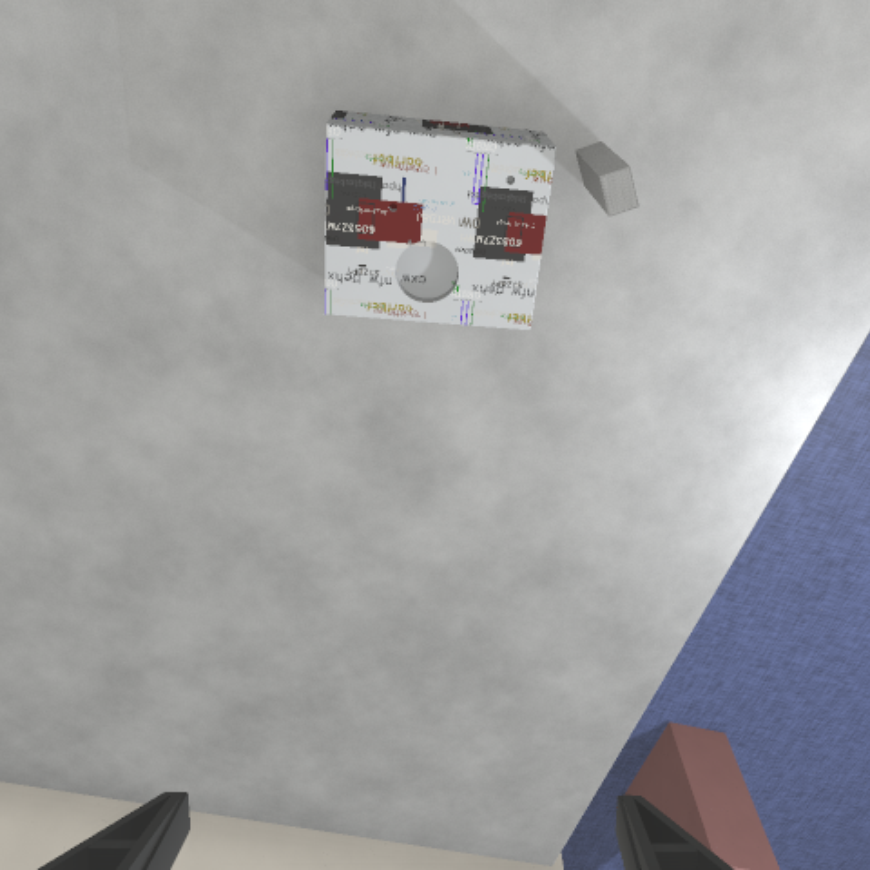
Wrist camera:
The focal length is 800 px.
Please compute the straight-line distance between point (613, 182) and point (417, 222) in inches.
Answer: 3.9
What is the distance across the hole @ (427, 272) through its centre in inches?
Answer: 1.3
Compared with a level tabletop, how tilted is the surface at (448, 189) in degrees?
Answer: 0
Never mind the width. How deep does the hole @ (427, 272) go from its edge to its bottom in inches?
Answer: 0.3
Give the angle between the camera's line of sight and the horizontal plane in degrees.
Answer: 61
